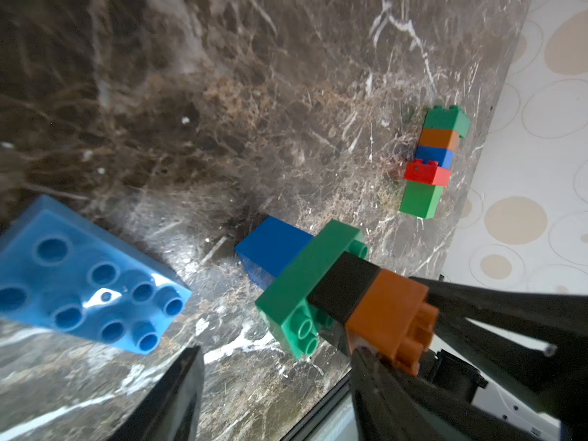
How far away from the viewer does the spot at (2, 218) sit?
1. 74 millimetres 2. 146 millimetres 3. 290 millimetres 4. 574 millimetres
1
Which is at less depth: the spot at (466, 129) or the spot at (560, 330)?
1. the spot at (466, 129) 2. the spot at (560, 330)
2
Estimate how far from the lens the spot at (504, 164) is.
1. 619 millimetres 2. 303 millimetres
1
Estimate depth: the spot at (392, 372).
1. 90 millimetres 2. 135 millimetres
1
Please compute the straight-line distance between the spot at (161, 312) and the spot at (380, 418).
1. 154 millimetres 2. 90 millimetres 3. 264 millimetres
2
